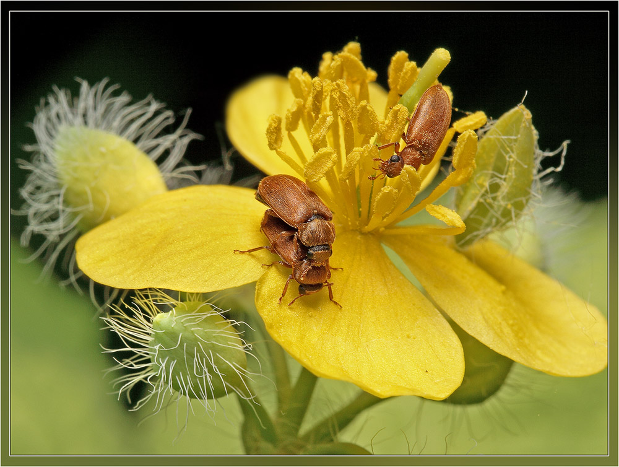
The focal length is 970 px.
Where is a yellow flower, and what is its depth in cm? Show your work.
Location: (366, 222)
Edge pixels: (158, 196), (603, 344)
Size in pixels = sqrt((603 - 158)^2 + (344 - 196)^2) = 469 px
Physical size: about 1.8 cm
Distance = focal length * physical size / size in pixels = 970 * 1.8 / 469 = 3.7 cm
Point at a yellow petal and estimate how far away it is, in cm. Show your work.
Location: (509, 305)
Edge pixels: (385, 238), (606, 360)
Size in pixels = sqrt((606 - 385)^2 + (360 - 238)^2) = 252 px
Physical size: about 1.0 cm
Distance = focal length * physical size / size in pixels = 970 * 1.0 / 252 = 3.8 cm
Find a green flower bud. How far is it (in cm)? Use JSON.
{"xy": [96, 164], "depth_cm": 4.2}
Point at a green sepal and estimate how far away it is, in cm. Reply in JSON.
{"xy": [499, 177], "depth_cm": 3.9}
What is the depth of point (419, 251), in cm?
3.8
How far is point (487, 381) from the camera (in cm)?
3.8
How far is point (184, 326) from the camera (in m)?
0.034
